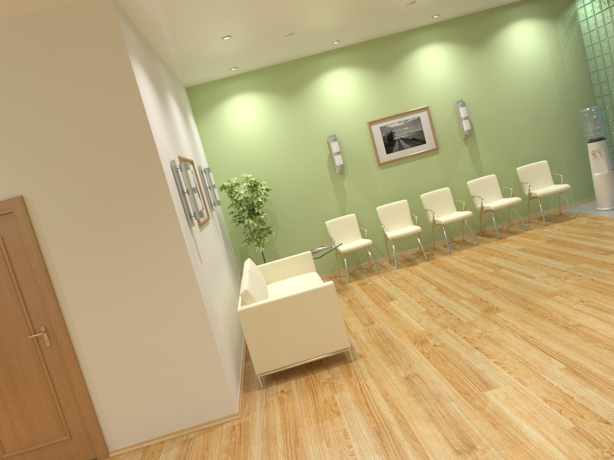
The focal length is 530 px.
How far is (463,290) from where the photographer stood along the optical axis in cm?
586

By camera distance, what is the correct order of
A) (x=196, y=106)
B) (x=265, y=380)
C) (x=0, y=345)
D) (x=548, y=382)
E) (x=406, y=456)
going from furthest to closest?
(x=196, y=106) → (x=265, y=380) → (x=0, y=345) → (x=548, y=382) → (x=406, y=456)

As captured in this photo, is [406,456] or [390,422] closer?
[406,456]

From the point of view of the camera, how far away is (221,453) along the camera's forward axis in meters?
3.73

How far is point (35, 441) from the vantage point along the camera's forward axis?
410 centimetres

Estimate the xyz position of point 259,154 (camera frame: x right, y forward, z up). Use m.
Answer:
(-0.73, 8.09, 1.15)

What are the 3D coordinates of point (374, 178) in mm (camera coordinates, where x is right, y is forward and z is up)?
(1051, 8286, 799)

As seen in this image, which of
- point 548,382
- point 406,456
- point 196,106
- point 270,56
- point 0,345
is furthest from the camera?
point 196,106

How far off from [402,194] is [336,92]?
6.16ft

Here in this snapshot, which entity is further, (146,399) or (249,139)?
(249,139)

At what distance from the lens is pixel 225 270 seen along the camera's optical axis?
6.33m

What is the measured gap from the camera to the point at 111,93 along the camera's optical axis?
390 cm

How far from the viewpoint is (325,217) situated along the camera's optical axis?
8.27 metres

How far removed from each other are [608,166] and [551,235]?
4.83 ft

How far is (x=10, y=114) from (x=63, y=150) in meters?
0.44

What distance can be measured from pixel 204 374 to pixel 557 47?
24.6ft

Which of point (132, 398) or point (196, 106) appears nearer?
point (132, 398)

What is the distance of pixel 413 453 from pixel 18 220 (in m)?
3.17

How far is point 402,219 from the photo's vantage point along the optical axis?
319 inches

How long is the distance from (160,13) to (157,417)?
334cm

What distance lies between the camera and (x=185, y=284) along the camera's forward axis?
13.4ft

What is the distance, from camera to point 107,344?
4.07 metres

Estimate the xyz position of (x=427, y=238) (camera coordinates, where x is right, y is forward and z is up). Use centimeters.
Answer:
(191, 846, -13)
